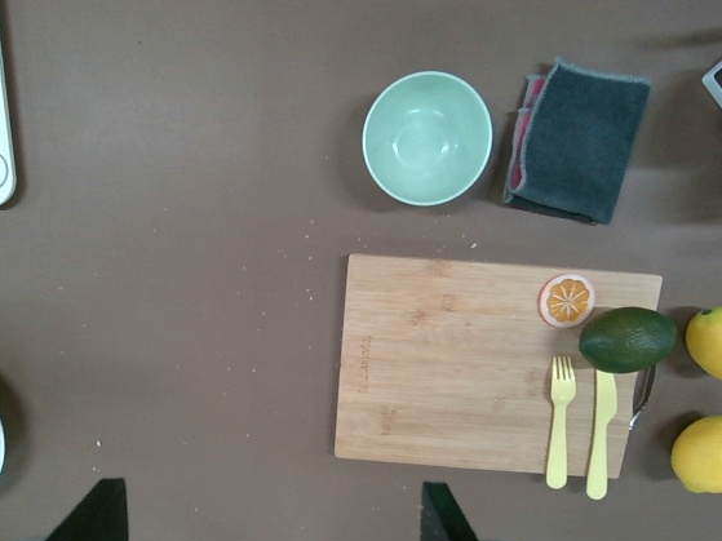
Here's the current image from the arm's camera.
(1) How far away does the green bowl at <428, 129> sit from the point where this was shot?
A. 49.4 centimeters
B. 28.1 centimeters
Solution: A. 49.4 centimeters
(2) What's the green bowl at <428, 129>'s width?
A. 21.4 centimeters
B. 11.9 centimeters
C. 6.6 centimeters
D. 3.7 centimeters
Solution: B. 11.9 centimeters
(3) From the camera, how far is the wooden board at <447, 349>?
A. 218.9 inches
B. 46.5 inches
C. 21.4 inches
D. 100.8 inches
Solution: C. 21.4 inches
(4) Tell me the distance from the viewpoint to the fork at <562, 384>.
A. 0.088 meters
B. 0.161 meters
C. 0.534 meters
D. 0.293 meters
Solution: C. 0.534 meters
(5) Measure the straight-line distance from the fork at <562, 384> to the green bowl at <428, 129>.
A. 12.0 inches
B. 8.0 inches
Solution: A. 12.0 inches
